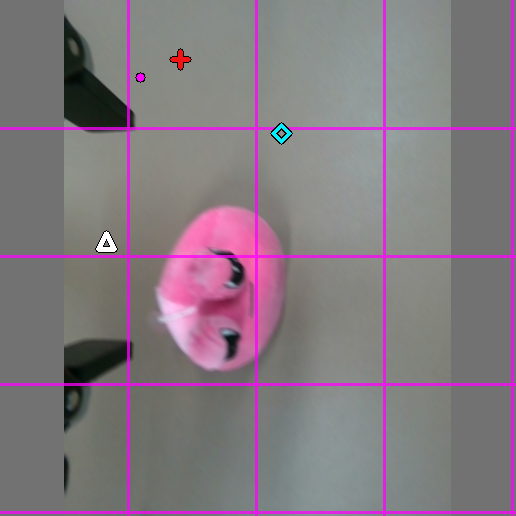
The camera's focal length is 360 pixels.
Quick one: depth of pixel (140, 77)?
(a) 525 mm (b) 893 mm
a
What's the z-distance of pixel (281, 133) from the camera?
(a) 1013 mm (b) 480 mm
b
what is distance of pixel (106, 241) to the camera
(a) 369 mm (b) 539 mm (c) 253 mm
b
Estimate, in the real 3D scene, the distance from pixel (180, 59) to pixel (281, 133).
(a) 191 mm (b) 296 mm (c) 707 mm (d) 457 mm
a
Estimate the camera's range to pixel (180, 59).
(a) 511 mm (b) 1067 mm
a
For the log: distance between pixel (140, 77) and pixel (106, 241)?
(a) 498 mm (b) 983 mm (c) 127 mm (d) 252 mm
d
